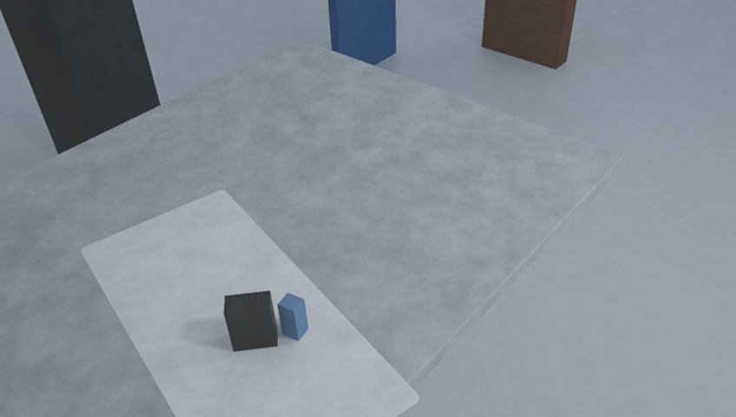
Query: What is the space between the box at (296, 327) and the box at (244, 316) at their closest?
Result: 7mm
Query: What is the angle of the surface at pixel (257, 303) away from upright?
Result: 90°
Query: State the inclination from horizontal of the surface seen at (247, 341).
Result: 90°
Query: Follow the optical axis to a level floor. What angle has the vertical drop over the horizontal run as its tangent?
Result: 39°
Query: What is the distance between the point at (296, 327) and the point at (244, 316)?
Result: 79mm
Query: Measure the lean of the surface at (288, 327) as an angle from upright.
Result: 0°
